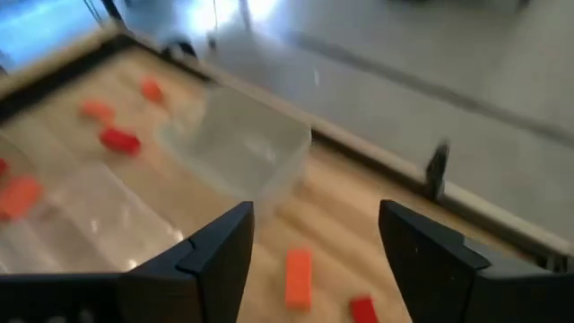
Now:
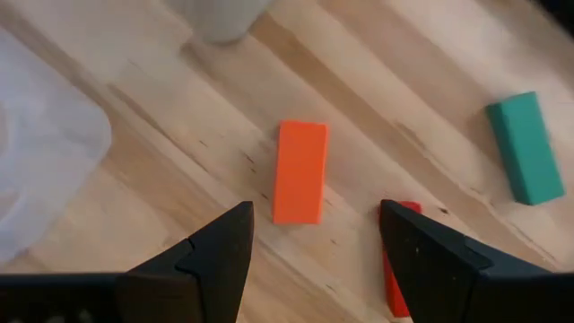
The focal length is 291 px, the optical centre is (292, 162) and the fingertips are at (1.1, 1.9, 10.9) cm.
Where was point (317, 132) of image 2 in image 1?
[305, 254]
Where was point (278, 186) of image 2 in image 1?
[287, 284]
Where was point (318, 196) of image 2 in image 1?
[309, 288]
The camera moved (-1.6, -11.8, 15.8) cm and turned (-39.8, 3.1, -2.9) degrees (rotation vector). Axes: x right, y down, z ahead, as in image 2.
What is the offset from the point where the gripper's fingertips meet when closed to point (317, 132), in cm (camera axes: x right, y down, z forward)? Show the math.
Same point in image 1: (305, 254)
Lens distortion: small
Corrected for the turn = (305, 254) rotated by (39.8, -3.1, 2.9) degrees = (289, 43)
Disparity in y = 43 - 132 = -89 px
Pixels from centre = 43 - 162 = -119 px
Depth = (focal length · move down - pixels from centre · move ahead) / disparity = (291 · (-11.8) - (-119) · 15.8) / (-89) = (-3433.8 - (-1880.2)) / (-89) = -1553.6 / (-89) = 17.5 cm
Right of the camera = (x - centre x) · depth / focal length = (317 - 292) · 17.5 / 291 = 1.5 cm
Down from the camera = (y - centre y) · depth / focal length = (132 - 162) · 17.5 / 291 = -1.8 cm
Offset = (right, down, depth) - fingertips = (1.5, -1.8, 17.5) - (1.1, 1.9, 10.9) = (0.4, -3.7, 6.6) cm
Between the fingers? no
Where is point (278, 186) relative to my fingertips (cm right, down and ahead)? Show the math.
Same point in image 1: (287, 284)
Lens distortion: small
Corrected for the turn = (287, 284) rotated by (39.8, -3.1, 2.9) degrees = (270, 72)
Disparity in y = 72 - 186 = -114 px
Pixels from centre = 72 - 162 = -90 px
Depth = (focal length · move down - pixels from centre · move ahead) / disparity = (291 · (-11.8) - (-90) · 15.8) / (-114) = (-3433.8 - (-1422)) / (-114) = -2011.8 / (-114) = 17.6 cm
Right of the camera = (x - centre x) · depth / focal length = (278 - 292) · 17.6 / 291 = -0.8 cm
Down from the camera = (y - centre y) · depth / focal length = (186 - 162) · 17.6 / 291 = 1.5 cm
Offset = (right, down, depth) - fingertips = (-0.8, 1.5, 17.6) - (1.1, 1.9, 10.9) = (-1.9, -0.4, 6.7) cm
Between the fingers? no
